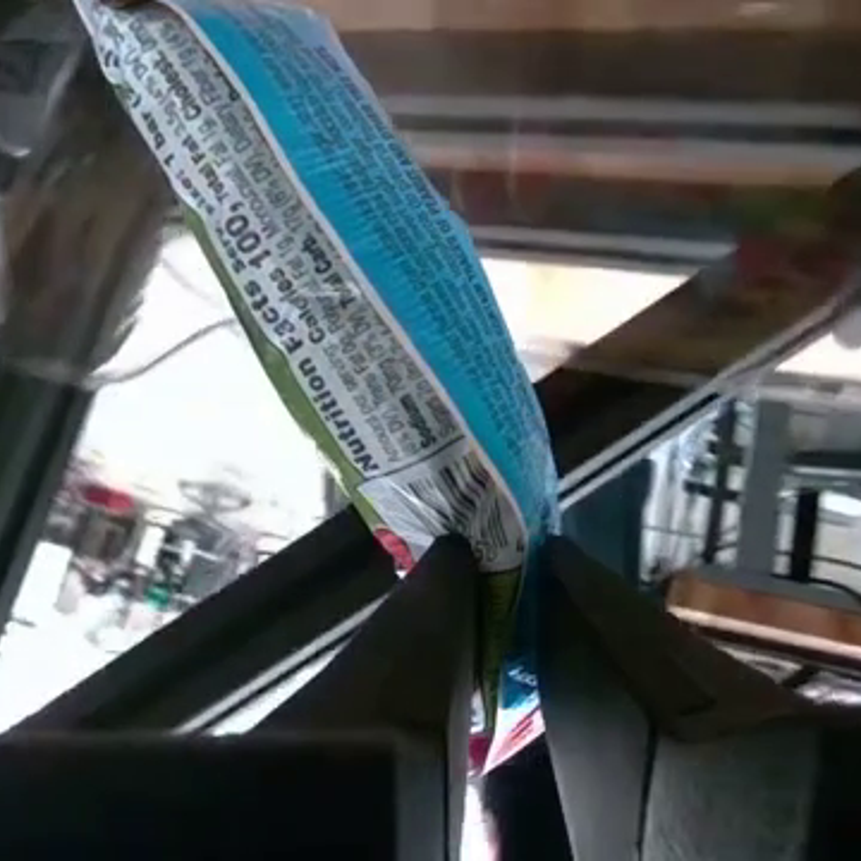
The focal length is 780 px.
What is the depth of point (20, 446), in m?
0.213
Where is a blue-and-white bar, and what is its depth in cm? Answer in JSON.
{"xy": [343, 266], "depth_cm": 9.7}
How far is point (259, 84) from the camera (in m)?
0.098
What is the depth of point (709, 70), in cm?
18.0
